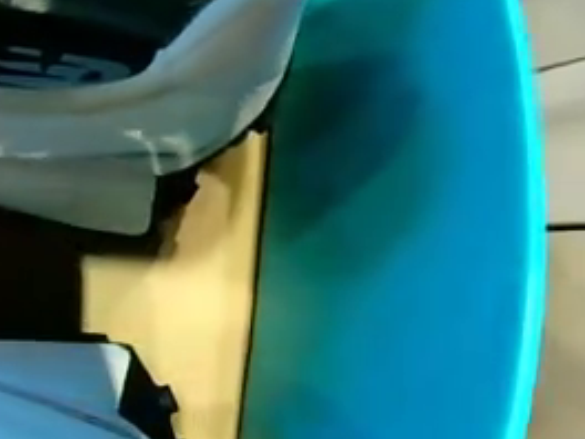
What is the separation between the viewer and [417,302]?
126 mm

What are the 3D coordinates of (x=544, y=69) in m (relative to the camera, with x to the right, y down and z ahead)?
(0.953, -0.607, 1.530)

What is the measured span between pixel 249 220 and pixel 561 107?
4.894ft

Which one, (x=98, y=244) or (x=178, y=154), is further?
(x=98, y=244)

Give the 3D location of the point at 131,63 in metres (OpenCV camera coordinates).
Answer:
(-0.053, -0.057, 0.152)

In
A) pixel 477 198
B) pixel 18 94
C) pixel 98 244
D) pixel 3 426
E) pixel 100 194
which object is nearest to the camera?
pixel 3 426

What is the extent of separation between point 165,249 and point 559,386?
1199 mm

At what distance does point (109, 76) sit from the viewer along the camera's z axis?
5.79 inches

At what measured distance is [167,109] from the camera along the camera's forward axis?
0.352ft

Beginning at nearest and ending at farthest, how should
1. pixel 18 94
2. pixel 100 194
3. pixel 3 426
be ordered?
pixel 3 426 < pixel 18 94 < pixel 100 194

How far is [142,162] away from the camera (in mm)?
134

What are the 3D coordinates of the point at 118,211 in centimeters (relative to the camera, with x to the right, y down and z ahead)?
(-6.3, -0.4, 16.5)

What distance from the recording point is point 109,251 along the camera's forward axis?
0.590ft

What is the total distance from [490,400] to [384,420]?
0.04m

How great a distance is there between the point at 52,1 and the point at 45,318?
0.12 meters

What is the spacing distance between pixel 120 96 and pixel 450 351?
0.326ft

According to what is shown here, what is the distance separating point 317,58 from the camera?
0.639ft

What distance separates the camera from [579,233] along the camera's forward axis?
3.245 ft

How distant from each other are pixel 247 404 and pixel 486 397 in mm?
124

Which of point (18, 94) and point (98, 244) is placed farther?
point (98, 244)

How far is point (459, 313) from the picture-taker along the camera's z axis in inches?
4.43

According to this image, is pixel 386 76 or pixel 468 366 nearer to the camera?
pixel 468 366

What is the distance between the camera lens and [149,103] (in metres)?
0.10
